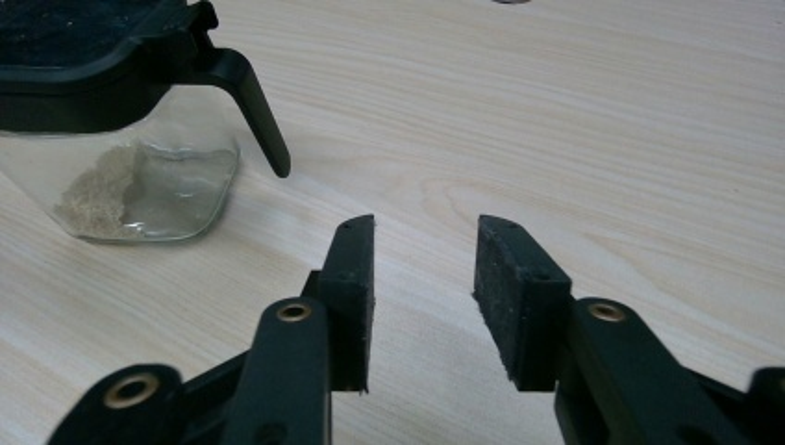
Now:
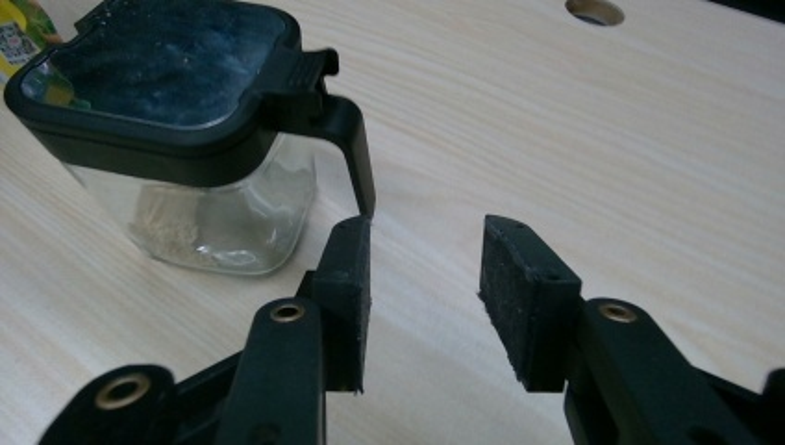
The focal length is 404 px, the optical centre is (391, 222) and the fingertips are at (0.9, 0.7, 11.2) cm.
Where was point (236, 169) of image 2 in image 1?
[123, 111]
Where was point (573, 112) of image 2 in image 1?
[488, 74]
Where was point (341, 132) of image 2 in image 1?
[228, 78]
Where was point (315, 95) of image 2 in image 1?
[187, 34]
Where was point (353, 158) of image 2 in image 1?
[245, 102]
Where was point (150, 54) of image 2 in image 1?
[36, 22]
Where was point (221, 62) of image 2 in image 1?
[103, 21]
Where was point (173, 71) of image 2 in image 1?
[56, 31]
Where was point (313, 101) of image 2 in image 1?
[186, 39]
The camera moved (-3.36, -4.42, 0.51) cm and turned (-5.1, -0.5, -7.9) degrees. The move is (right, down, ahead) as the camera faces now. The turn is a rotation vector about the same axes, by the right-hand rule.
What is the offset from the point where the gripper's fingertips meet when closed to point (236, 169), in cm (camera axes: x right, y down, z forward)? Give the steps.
Match in image 1: (123, 111)
Lens distortion: small
With the camera's turn undone = (123, 111) rotated by (5.1, 0.5, 7.9) degrees = (140, 35)
Disparity in y = 35 - 169 = -134 px
Pixels from centre = 35 - 222 = -187 px
Depth = (focal length × move down - pixels from centre × move ahead) / disparity = (404 × (-4.42) - (-187) × 0.51) / (-134) = (-1785.68 - (-95.37)) / (-134) = -1690.31 / (-134) = 12.6 cm
Right of the camera = (x - centre x) × depth / focal length = (236 - 391) × 12.6 / 404 = -4.8 cm
Down from the camera = (y - centre y) × depth / focal length = (169 - 222) × 12.6 / 404 = -1.7 cm
From the fingertips = (right, down, depth) - fingertips = (-4.8, -1.7, 12.6) - (0.9, 0.7, 11.2) = (-5.7, -2.4, 1.4) cm
Between the fingers? no
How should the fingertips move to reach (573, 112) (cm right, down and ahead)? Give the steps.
Match in image 1: (488, 74)
Lens distortion: small
With the camera's turn undone = (488, 74) rotated by (5.1, 0.5, 7.9) degrees = (518, 47)
Disparity in y = 47 - 112 = -65 px
Pixels from centre = 47 - 222 = -175 px
Depth = (focal length × move down - pixels from centre × move ahead) / disparity = (404 × (-4.42) - (-175) × 0.51) / (-65) = (-1785.68 - (-89.25)) / (-65) = -1696.43 / (-65) = 26.1 cm
Right of the camera = (x - centre x) × depth / focal length = (573 - 391) × 26.1 / 404 = 11.8 cm
Down from the camera = (y - centre y) × depth / focal length = (112 - 222) × 26.1 / 404 = -7.1 cm
From the fingertips = (right, down, depth) - fingertips = (11.8, -7.1, 26.1) - (0.9, 0.7, 11.2) = (10.9, -7.8, 14.9) cm
Between the fingers? no
